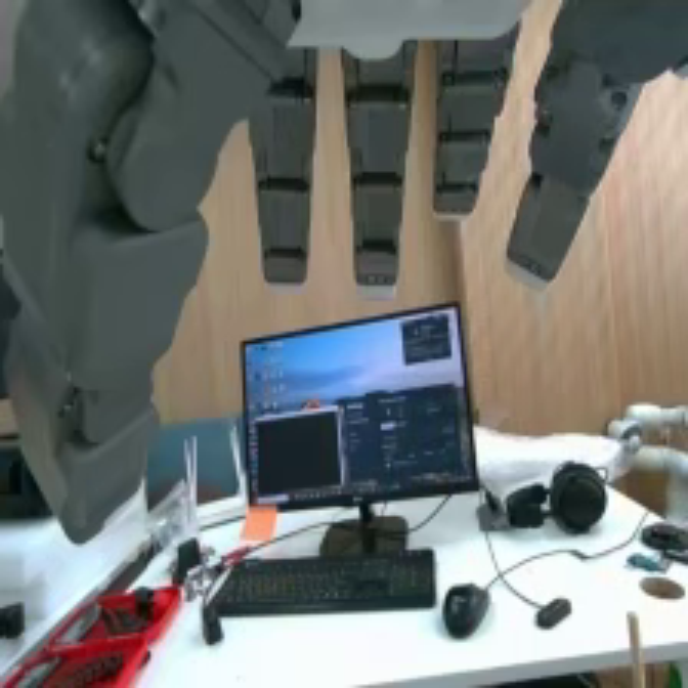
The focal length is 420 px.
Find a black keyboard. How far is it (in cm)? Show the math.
Pixel: (403, 578)
Edges: (218, 591), (433, 578)
Size in pixels = sqrt((433 - 218)^2 + (591 - 578)^2) = 215 px
Physical size ≈ 43.2 cm
Depth = focal length * physical size / size in pixels = 420 * 43.2 / 215 = 84.4 cm
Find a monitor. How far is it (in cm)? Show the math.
Pixel: (379, 410)
Edges: (247, 425), (469, 397)
Size in pixels = sqrt((469 - 247)^2 + (425 - 397)^2) = 224 px
Physical size ≈ 53.2 cm
Depth = focal length * physical size / size in pixels = 420 * 53.2 / 224 = 99.8 cm
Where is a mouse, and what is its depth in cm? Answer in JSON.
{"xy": [468, 606], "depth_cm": 66.3}
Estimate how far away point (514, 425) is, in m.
2.43
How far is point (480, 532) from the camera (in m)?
0.95
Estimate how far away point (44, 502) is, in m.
0.95
